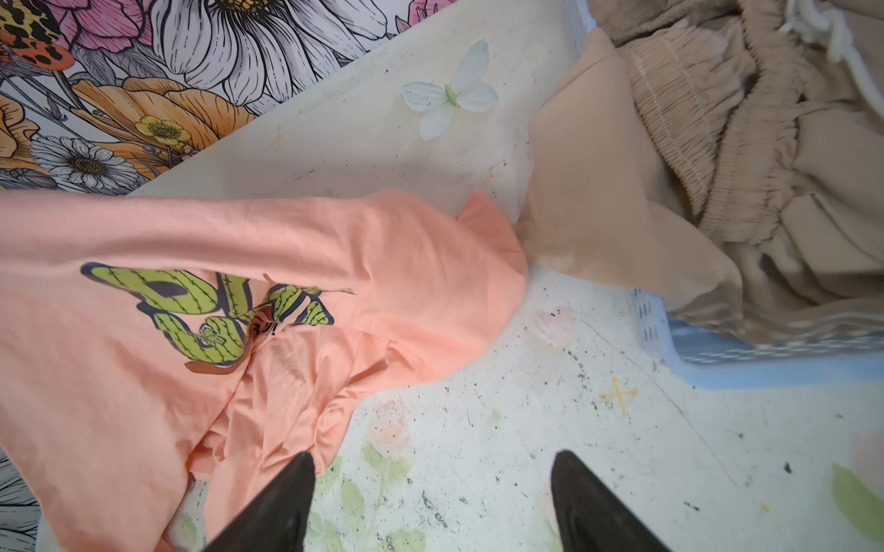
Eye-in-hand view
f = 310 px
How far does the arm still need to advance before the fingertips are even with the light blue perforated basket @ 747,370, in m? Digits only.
0.051

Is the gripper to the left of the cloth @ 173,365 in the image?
nope

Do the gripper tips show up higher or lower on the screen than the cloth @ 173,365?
lower

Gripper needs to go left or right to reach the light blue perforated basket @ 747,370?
right

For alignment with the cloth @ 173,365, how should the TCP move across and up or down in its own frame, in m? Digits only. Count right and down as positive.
(-0.261, 0.115)

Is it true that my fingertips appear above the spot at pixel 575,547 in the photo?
yep

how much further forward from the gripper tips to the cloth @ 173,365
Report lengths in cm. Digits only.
19.1

